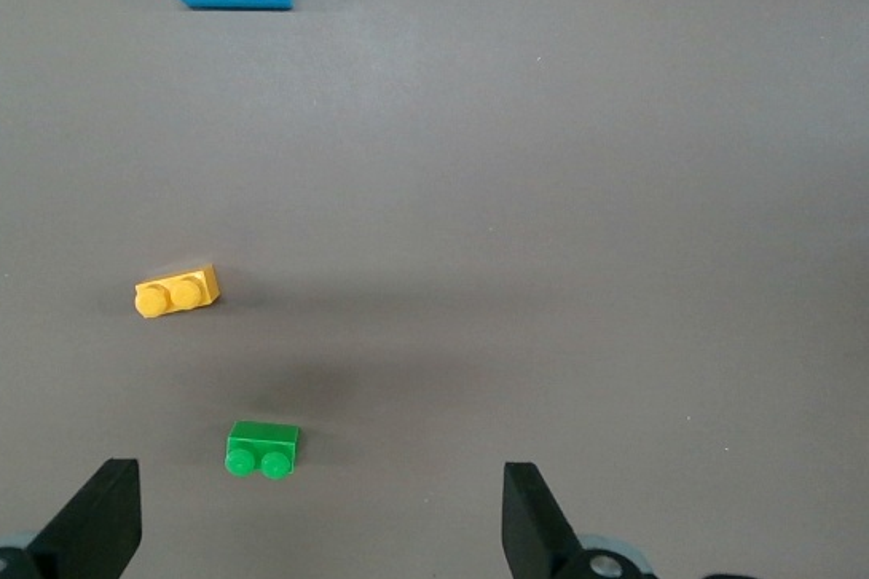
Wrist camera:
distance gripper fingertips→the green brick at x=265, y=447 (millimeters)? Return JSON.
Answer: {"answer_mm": 427}
